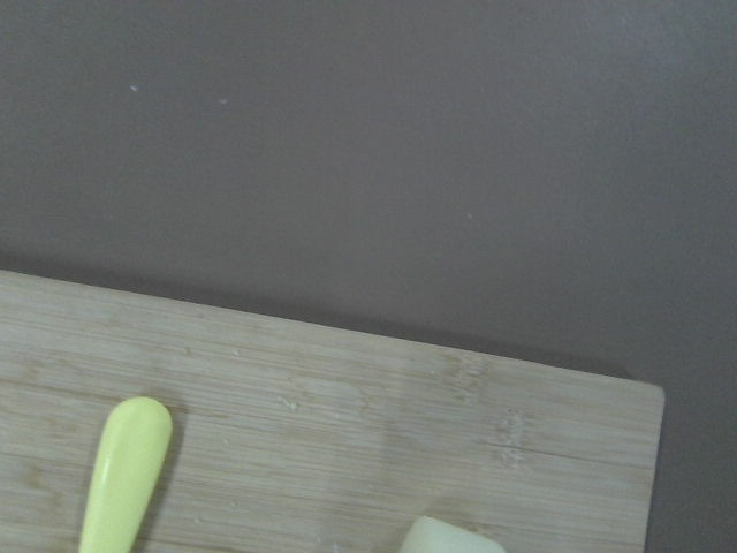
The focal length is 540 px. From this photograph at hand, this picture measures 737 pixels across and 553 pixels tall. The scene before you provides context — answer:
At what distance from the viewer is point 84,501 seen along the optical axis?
19.0cm

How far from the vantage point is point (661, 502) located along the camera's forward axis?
0.23 m

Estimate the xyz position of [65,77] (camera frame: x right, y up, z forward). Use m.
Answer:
(-0.123, 0.082, 0.216)

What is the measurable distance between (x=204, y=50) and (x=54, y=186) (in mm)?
82

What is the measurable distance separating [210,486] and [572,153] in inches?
8.00

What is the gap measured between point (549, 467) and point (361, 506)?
0.08m

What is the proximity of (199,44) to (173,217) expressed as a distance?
73 millimetres

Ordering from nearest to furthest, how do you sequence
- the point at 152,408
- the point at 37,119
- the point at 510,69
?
the point at 152,408, the point at 37,119, the point at 510,69

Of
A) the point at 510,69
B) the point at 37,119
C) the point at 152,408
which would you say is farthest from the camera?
the point at 510,69

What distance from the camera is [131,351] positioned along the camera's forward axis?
0.641 ft

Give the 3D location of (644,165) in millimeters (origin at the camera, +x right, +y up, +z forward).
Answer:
(125, 52, 243)

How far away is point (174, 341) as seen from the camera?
19.7 centimetres

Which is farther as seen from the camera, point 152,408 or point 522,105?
point 522,105

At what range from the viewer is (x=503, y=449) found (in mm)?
209

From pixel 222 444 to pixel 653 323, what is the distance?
190mm

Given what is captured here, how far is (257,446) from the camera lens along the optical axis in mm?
198

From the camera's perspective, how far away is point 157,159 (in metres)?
0.22

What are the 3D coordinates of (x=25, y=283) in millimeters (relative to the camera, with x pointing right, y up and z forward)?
(-124, -2, 193)

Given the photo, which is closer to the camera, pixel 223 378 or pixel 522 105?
pixel 223 378

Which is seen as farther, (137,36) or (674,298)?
(674,298)

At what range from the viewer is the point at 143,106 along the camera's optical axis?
0.22m

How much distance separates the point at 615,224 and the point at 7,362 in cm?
25.0

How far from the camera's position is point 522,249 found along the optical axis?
23.3cm
